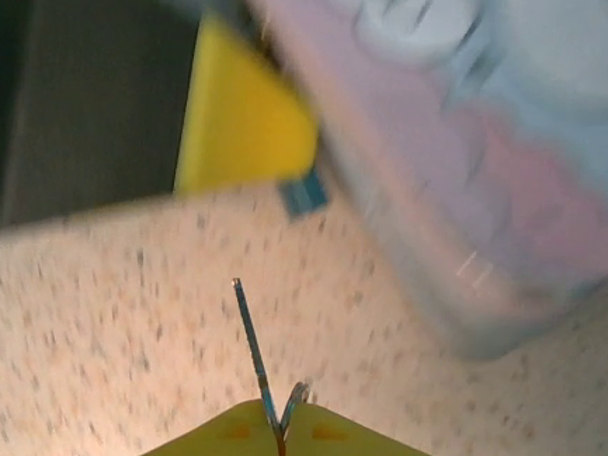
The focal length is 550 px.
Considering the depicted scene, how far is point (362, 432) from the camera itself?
0.080 meters

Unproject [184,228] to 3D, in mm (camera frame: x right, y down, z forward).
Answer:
(-44, 0, 201)

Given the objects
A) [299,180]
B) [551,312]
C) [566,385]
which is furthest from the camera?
[566,385]

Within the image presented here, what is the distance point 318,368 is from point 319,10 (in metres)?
0.111

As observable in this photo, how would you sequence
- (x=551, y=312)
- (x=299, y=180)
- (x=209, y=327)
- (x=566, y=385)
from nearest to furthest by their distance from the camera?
(x=551, y=312), (x=299, y=180), (x=566, y=385), (x=209, y=327)

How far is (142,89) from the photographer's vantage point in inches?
4.12

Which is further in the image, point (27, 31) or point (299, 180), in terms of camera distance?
point (299, 180)

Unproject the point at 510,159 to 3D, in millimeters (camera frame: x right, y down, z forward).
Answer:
(36, -12, 98)

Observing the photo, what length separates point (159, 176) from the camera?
107 millimetres

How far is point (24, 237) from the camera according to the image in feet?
0.710

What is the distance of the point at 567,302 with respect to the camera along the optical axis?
94 mm

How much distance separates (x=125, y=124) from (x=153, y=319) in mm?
105

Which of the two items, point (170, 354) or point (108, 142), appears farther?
point (170, 354)

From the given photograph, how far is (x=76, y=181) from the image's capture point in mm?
104

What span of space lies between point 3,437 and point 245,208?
12.2 cm

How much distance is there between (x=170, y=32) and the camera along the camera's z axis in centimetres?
10.5

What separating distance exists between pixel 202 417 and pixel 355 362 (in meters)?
0.054

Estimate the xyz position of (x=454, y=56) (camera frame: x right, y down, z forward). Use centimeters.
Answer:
(2.8, -3.2, 10.3)

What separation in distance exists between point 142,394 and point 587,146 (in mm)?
156

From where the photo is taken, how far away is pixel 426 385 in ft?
0.553

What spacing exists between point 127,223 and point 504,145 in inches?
5.92

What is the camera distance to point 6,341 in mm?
205
